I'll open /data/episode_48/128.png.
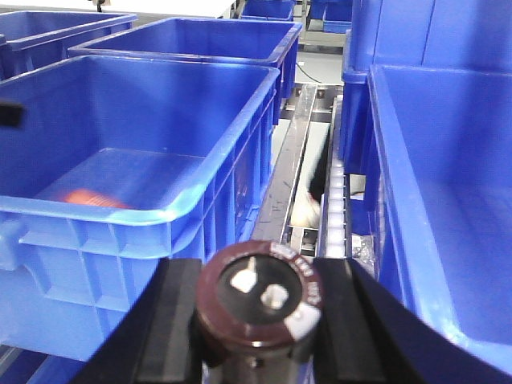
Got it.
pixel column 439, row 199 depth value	0.571 meters
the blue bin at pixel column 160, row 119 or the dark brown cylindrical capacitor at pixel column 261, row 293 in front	The dark brown cylindrical capacitor
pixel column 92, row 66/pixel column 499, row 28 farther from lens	Pixel column 92, row 66
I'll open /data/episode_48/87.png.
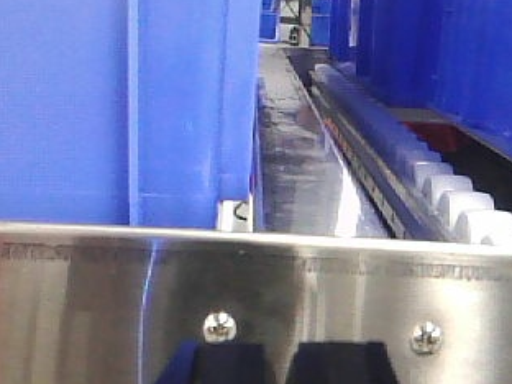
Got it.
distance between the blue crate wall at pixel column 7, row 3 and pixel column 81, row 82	0.029 meters
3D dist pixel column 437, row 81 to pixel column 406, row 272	0.413 meters
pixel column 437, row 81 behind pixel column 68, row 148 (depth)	0.365 meters
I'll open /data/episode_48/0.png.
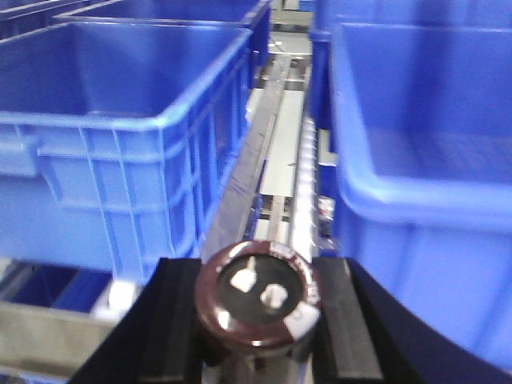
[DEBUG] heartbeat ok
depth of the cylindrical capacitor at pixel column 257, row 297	0.085 meters
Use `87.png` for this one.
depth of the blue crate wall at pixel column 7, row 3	0.227 meters
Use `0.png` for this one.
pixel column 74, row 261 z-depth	0.384 meters
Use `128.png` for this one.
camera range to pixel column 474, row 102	0.545 meters
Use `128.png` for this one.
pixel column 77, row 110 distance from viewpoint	0.605 meters
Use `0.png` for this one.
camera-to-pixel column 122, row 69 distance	0.690 meters
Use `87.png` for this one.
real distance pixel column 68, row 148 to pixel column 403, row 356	0.117 meters
